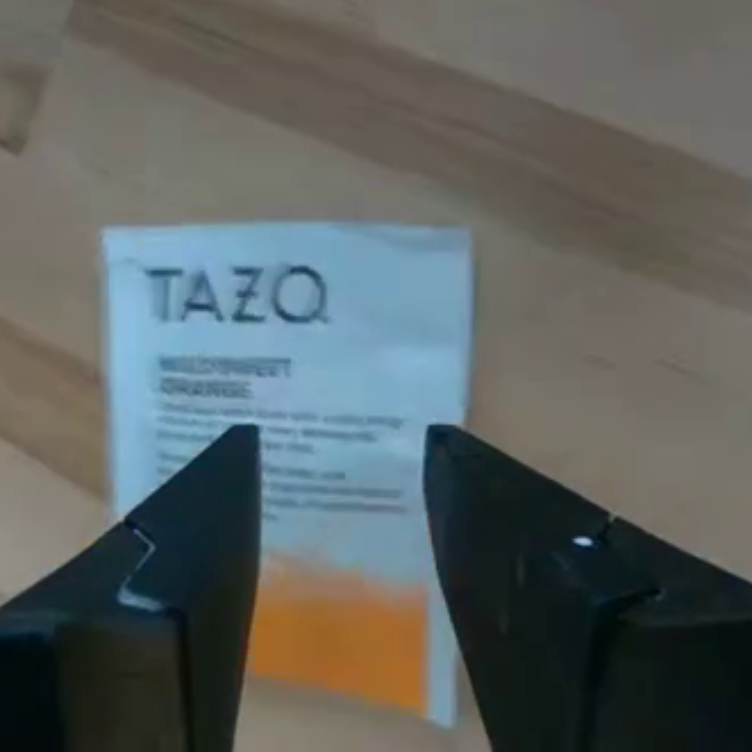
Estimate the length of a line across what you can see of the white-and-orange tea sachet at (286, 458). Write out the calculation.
Real size ≈ 8.4 cm
Edges: (286, 223), (286, 678)
Apparent size = 678 - 223 = 455 px
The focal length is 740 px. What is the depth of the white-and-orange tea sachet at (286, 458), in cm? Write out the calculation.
Depth = focal length × real size / apparent size = 740 × 8.4 / 455 = 13.7 cm
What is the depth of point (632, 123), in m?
0.113
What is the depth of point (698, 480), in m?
0.113
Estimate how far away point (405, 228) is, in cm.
12.5
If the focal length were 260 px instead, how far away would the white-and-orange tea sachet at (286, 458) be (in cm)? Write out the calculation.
Depth = focal length × real size / apparent size = 260 × 8.4 / 455 = 4.8 cm
